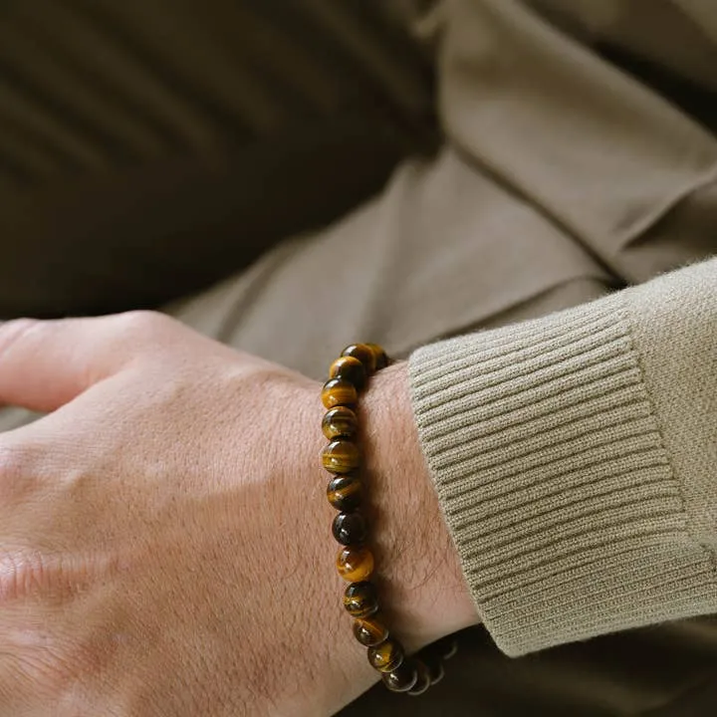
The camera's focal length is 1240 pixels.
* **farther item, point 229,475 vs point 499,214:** Point 499,214
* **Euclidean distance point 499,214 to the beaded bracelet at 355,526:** 11 centimeters
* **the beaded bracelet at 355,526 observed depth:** 27 centimeters
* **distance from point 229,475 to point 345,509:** 3 centimeters
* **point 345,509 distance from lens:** 27 centimeters
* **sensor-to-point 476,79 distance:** 36 centimeters
